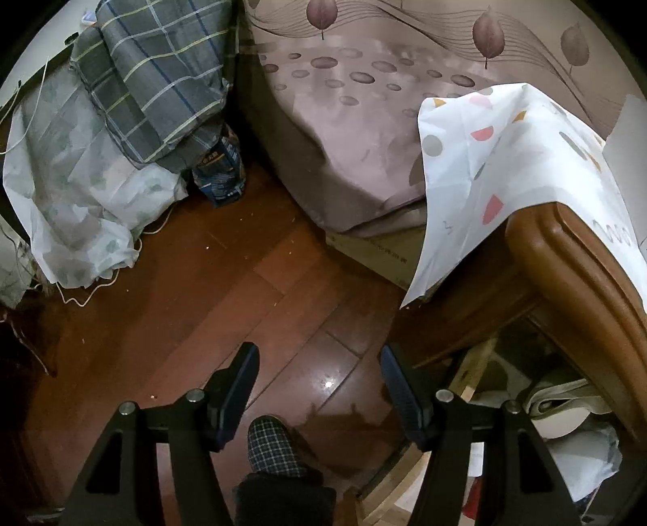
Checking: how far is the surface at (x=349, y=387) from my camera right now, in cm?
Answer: 48.4 cm
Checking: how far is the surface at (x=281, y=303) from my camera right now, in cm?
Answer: 58.0 cm
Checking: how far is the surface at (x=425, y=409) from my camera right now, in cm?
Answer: 6.8 cm
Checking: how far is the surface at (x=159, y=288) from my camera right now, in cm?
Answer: 62.0 cm
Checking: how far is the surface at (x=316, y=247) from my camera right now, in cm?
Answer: 64.9 cm
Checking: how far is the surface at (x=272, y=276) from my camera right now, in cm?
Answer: 61.7 cm
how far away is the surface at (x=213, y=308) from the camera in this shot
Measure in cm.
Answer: 58.4 cm
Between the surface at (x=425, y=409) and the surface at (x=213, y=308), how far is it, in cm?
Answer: 59.6 cm
